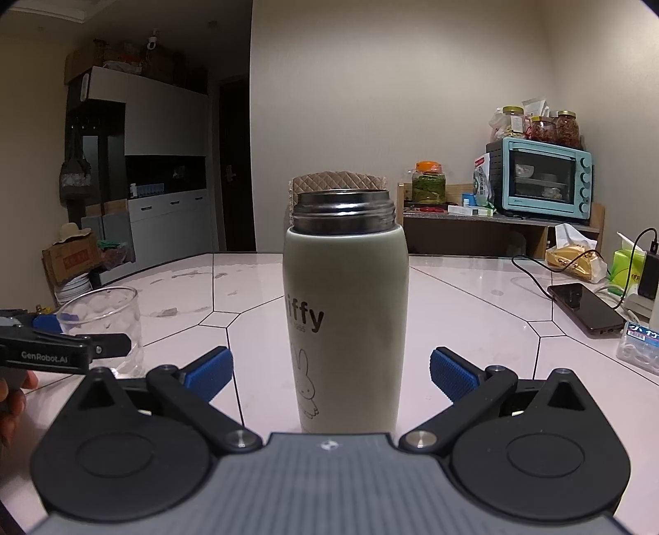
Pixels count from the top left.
Straight-line distance, pixel (268, 334) to pixel (518, 230) (feet)? Reply in plain English.
As the crow flies, pixel (268, 334) to pixel (518, 230) is 3.8 feet.
What's the z-distance of pixel (397, 124) from the camera (feet)? Reply in plain English.
From the viewpoint of this photo, pixel (397, 124) is 4.1 feet away.
Tell me how far into the scene pixel (271, 176) sits, measured from the camera. Answer in feet. Reply in plain English.
In this image, the depth of pixel (271, 176) is roughly 4.8 feet.
Which is farther out, pixel (518, 230) or pixel (324, 110)? Reply in plain English.
Between pixel (324, 110) and pixel (518, 230), the one that lies farther from the camera is pixel (324, 110).
i need the depth for pixel (268, 334)
Answer in feet. Reply in plain English.
Looking through the camera, pixel (268, 334) is about 1.1 feet away.
Which one is closer up, pixel (253, 24) or pixel (172, 292)? Reply in plain English.
Comparing how far pixel (253, 24) and pixel (172, 292) are from the camera, the nearer is pixel (172, 292).
